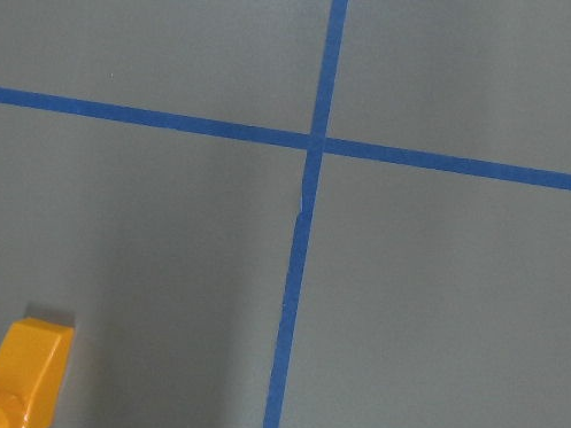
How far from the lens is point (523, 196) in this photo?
13.19 inches

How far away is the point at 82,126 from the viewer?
34.0 centimetres

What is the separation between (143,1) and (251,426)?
0.919 feet

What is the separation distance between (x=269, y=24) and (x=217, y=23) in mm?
33

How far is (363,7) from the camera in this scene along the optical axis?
338 mm

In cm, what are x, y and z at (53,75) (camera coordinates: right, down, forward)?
(-15.0, -9.0, 34.0)

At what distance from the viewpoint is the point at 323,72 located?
0.338 metres

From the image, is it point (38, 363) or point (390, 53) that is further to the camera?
point (390, 53)

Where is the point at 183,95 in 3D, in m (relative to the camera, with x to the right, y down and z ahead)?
(-0.066, -0.076, 0.339)

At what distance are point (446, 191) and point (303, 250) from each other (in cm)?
9.7

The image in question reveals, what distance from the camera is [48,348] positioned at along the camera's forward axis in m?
0.319

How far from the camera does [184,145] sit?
33.9 cm

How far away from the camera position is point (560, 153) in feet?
1.100

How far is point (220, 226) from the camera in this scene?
33.8cm

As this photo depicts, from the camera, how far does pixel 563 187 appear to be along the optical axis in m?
0.335

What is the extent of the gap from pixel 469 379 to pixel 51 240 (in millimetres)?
278

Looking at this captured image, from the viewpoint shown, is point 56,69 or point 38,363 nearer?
point 38,363

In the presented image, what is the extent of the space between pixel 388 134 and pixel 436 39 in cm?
6.8

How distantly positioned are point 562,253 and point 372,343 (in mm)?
131

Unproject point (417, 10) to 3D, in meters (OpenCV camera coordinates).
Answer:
(0.084, -0.130, 0.337)
